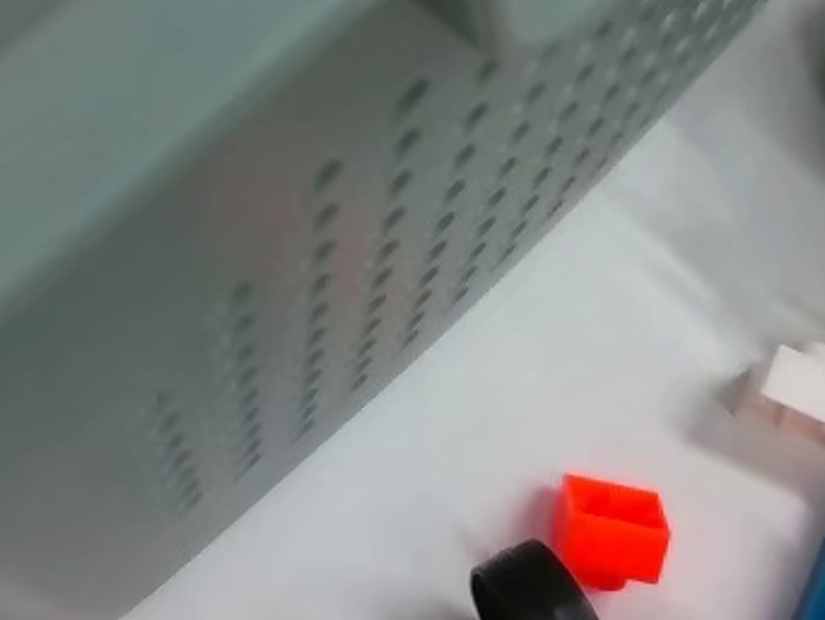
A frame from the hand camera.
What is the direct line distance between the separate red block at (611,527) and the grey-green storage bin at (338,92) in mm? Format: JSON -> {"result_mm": 149}
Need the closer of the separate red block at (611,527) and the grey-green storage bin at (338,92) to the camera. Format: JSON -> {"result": "grey-green storage bin"}
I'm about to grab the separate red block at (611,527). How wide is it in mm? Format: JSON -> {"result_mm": 17}
